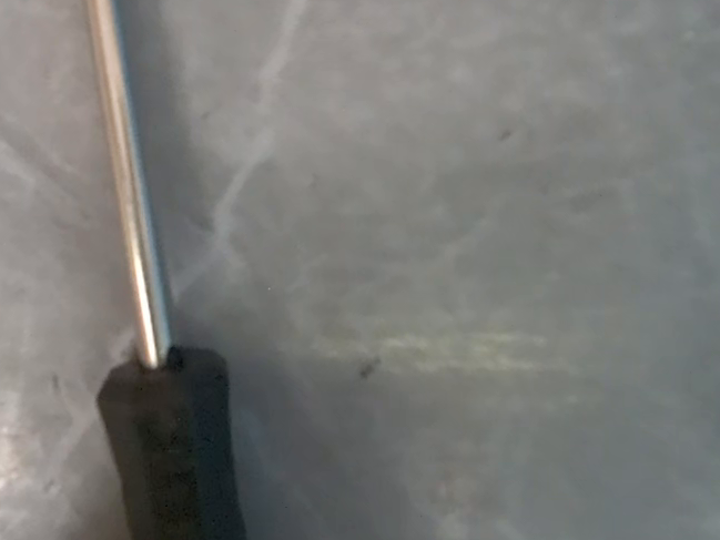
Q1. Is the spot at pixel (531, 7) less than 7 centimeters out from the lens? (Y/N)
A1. N.

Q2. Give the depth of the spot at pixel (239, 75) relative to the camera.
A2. 8.7 centimeters.

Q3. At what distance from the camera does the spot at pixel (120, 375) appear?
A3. 8.7 centimeters.

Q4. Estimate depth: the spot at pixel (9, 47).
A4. 8.2 centimeters.

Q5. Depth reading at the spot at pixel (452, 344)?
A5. 9.7 centimeters.

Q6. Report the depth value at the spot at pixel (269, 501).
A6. 9.6 centimeters.

